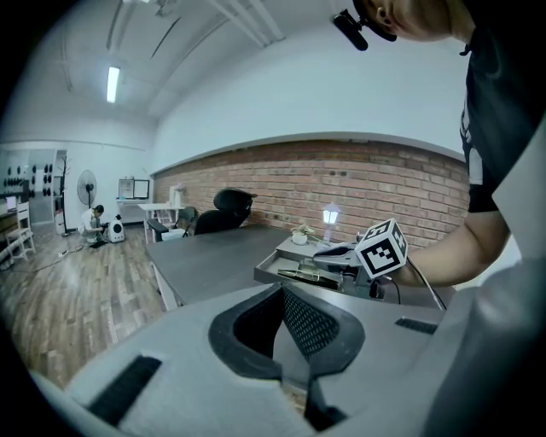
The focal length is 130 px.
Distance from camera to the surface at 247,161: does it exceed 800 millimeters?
Yep
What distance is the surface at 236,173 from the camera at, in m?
Roughly 1.163 meters.
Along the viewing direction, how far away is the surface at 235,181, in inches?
Maybe 46.5 inches.
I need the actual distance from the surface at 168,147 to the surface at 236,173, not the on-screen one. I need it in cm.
~189.6 centimeters
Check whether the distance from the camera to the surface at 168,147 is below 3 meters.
Yep
